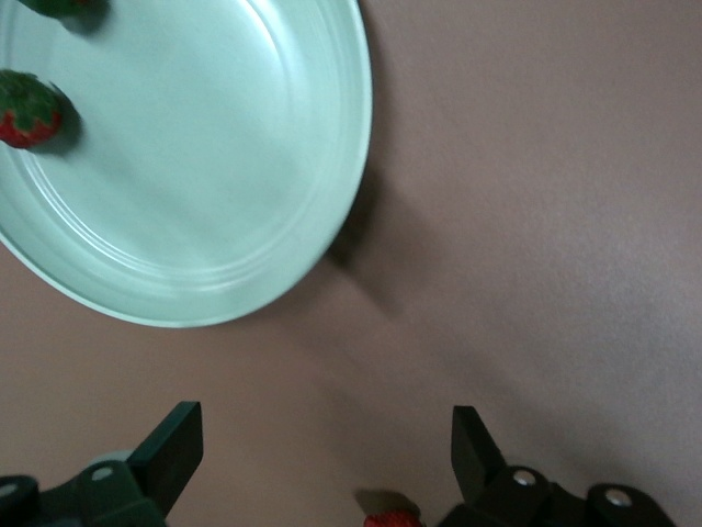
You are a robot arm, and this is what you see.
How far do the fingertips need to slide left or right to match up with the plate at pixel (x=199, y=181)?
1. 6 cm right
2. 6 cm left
2
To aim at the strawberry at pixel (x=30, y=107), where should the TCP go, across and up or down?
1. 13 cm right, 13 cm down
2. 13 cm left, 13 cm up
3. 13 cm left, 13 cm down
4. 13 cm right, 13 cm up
2
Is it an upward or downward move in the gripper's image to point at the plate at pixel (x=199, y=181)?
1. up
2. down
1
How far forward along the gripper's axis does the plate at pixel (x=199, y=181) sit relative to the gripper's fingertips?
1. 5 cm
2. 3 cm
1
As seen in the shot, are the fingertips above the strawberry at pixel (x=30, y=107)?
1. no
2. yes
1
